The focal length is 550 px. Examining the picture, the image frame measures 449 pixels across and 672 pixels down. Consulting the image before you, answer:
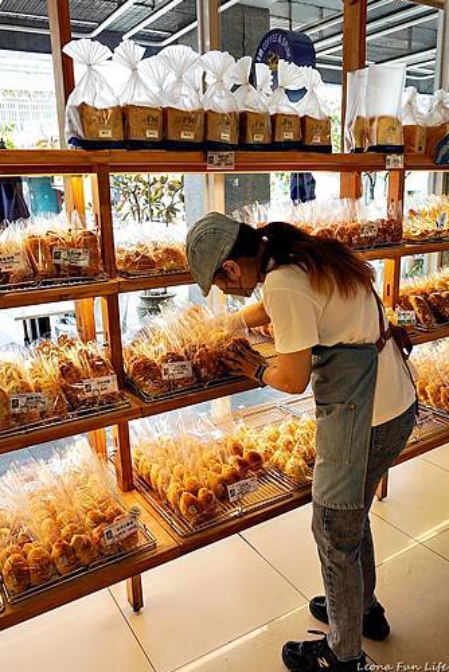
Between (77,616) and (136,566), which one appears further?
(77,616)

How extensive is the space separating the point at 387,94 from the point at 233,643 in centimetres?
226

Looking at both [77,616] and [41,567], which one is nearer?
[41,567]

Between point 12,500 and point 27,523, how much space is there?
13cm

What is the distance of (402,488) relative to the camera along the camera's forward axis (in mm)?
2983

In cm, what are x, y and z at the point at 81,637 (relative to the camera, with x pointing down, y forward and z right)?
(114, 207, -54)

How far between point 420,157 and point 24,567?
7.38 ft

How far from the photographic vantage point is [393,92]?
7.60 feet

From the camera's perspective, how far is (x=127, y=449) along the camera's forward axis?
203 cm

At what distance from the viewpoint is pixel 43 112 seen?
7.53ft

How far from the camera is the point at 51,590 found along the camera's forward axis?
5.17ft

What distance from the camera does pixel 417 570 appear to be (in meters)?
2.37

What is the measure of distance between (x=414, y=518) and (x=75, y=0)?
308cm

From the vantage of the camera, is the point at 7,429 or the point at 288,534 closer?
the point at 7,429

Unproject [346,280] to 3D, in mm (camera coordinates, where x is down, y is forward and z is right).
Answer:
(-151, 1499, 330)

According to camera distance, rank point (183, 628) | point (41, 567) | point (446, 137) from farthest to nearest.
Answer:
point (446, 137) → point (183, 628) → point (41, 567)

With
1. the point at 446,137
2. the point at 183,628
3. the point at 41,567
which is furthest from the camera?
the point at 446,137

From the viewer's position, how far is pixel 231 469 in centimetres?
202

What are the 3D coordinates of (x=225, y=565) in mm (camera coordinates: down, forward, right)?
(1010, 2432, 3)

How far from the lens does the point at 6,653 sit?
2.01m

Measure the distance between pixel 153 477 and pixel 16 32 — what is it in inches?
80.6

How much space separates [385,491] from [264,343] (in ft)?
3.87

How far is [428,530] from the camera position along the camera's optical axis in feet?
8.66
